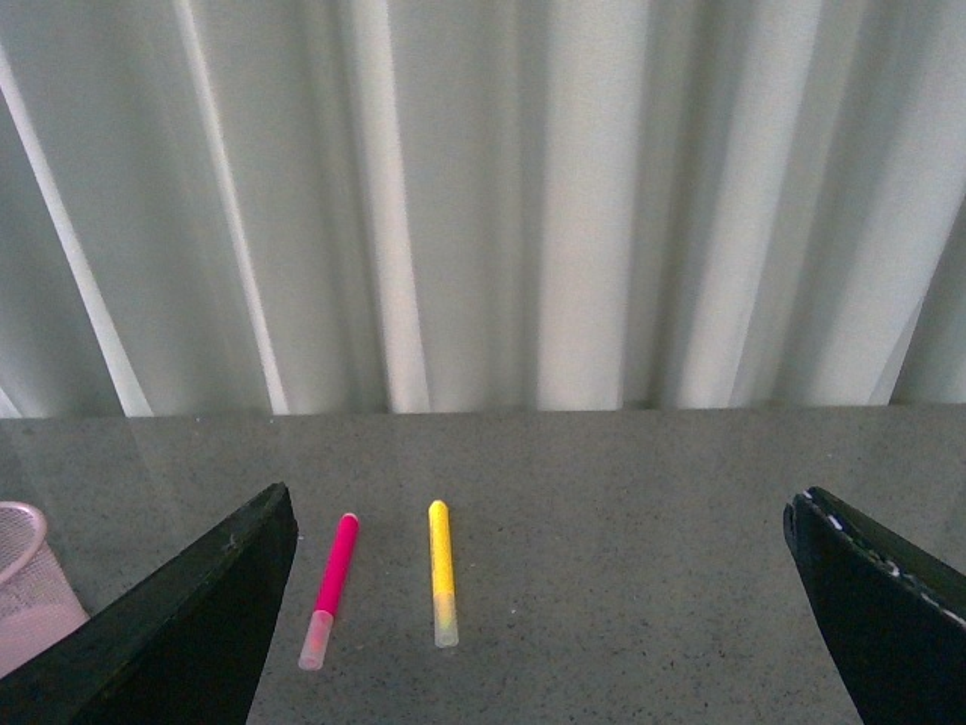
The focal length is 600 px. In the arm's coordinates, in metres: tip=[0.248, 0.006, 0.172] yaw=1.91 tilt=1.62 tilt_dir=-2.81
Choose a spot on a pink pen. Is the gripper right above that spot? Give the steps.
Pink pen: pixel (326, 603)
Where the gripper would land: below the image
Offset right in the image ≈ -0.126 m
Offset up in the image ≈ 0.224 m
Image right, in the arm's axes = (cos(yaw), sin(yaw)) = (cos(1.91), sin(1.91)) = (-0.333, 0.943)
Image up, in the arm's axes = (-sin(yaw), cos(yaw)) = (-0.943, -0.333)
Move = offset right · image right + offset up · image up = -0.126 · (-0.333, 0.943) + 0.224 · (-0.943, -0.333) = (-0.169, -0.193) m
Goal = tip + move = (0.248, 0.006) + (-0.169, -0.193) = (0.079, -0.187) m
Length of the move = √((-0.169)² + (-0.193)²) = 0.257 m
Lined up (within 0.02 m)? 0.257 ≥ 0.02, so no
